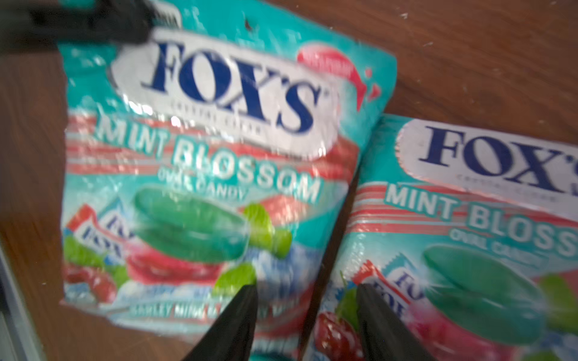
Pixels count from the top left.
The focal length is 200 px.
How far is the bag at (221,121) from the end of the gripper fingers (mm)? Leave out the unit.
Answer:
84
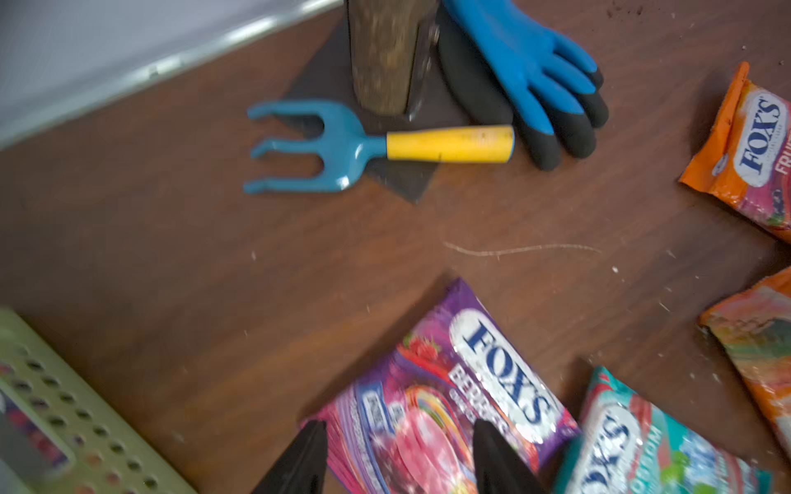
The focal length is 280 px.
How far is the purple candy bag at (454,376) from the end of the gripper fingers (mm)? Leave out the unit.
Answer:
107
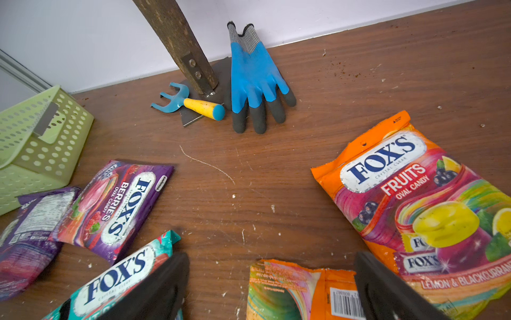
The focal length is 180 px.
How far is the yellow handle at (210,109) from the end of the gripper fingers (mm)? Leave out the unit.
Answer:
263
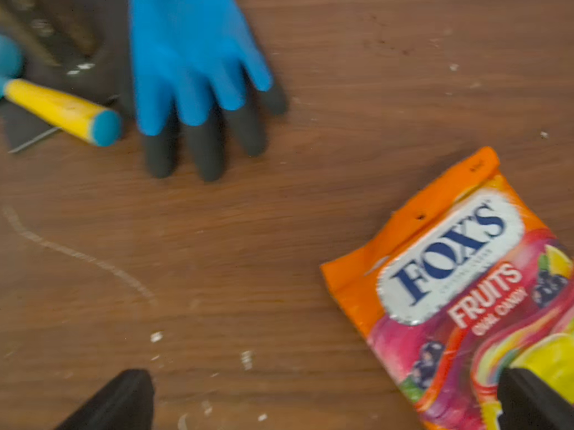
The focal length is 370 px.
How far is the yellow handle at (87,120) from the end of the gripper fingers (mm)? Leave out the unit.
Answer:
248
